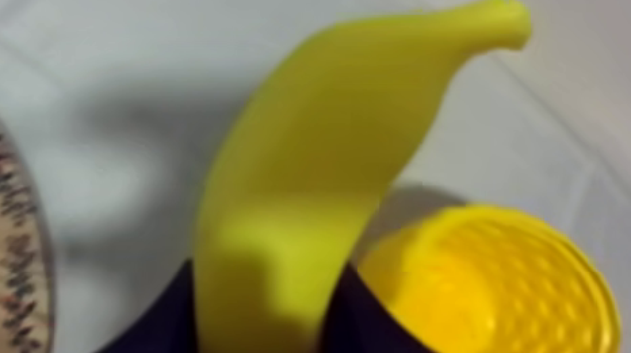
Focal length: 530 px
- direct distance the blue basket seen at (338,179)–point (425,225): not visible
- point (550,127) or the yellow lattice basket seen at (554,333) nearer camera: the yellow lattice basket seen at (554,333)
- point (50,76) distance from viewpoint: 298 millimeters
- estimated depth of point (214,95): 328 millimeters
